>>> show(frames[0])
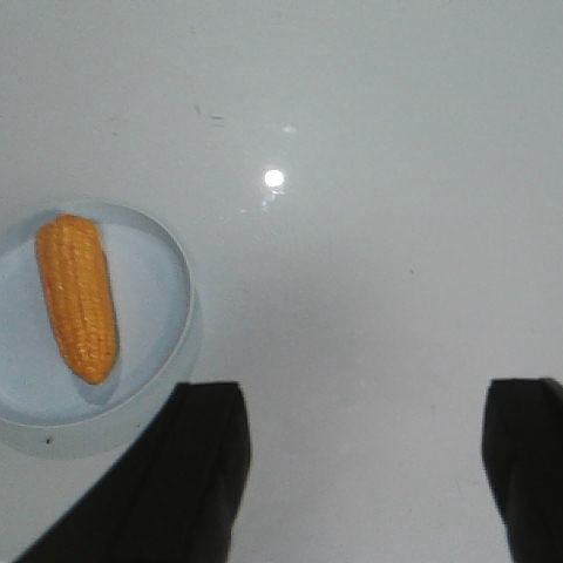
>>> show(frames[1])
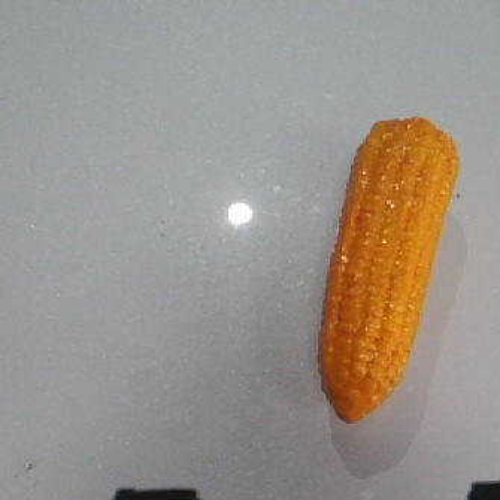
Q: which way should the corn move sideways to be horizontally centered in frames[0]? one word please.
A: right
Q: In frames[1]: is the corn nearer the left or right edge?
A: right
